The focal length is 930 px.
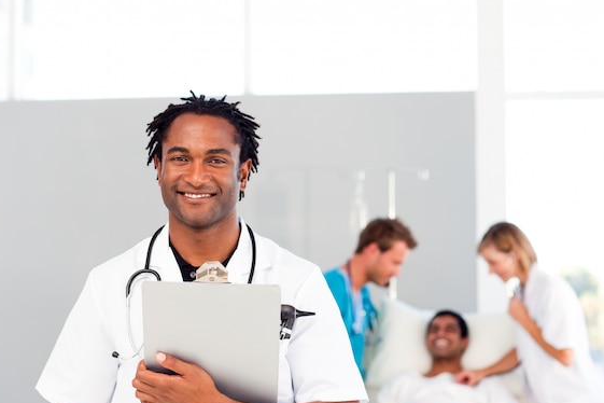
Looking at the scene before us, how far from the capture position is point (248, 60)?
4.83m

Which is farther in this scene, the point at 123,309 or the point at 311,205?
the point at 311,205

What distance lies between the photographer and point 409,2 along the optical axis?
4772 millimetres

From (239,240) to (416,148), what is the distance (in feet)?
10.4

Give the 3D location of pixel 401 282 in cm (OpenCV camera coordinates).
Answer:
(49, 40, 458)

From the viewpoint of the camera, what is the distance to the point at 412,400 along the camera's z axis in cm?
363

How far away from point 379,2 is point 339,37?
0.27 metres

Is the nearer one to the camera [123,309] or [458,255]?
[123,309]

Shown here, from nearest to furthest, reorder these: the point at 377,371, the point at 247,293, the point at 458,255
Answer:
the point at 247,293, the point at 377,371, the point at 458,255

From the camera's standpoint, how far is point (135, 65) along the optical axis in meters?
4.95

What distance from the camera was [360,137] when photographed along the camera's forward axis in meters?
4.67

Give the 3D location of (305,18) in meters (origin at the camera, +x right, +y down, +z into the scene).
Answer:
(0.02, -0.95, 4.84)

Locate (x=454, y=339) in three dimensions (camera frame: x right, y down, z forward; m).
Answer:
(0.62, 0.56, 3.78)

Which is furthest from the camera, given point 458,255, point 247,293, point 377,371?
point 458,255

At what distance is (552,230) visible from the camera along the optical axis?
4672 mm

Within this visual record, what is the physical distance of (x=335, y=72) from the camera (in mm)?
4862

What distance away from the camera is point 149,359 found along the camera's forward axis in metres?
1.38

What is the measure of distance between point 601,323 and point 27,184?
301 cm

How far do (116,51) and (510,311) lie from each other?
101 inches

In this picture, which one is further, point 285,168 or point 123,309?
point 285,168

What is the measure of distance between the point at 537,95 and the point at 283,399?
11.5ft

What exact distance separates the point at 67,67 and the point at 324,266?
5.78 feet

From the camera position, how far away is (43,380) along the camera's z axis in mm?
1534
